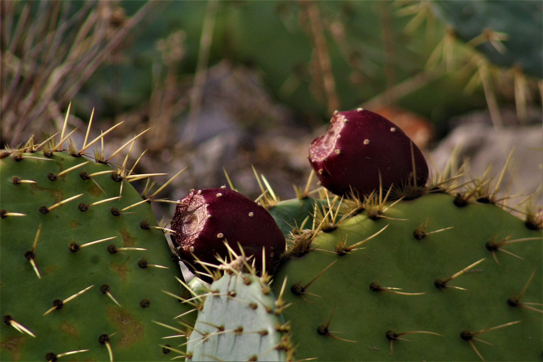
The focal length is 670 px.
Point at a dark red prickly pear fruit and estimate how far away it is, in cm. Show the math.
Location: (364, 155)
Edges: (309, 149), (425, 161)
Span in the image = √((425 − 309)² + (161 − 149)²) = 117 px
True span ≈ 6.0 cm
Distance from the camera = focal length × true span / span in the image = 670 × 6.0 / 117 = 34.4 cm
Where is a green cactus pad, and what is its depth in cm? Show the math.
Location: (292, 213)
Edges: (274, 219), (318, 202)
Span in the image = √((318 − 274)² + (219 − 202)²) = 47 px
True span ≈ 2.6 cm
Distance from the camera = focal length × true span / span in the image = 670 × 2.6 / 47 = 37.1 cm
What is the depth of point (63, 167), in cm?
31.8
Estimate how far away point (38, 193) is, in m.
0.31
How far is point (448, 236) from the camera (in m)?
0.34
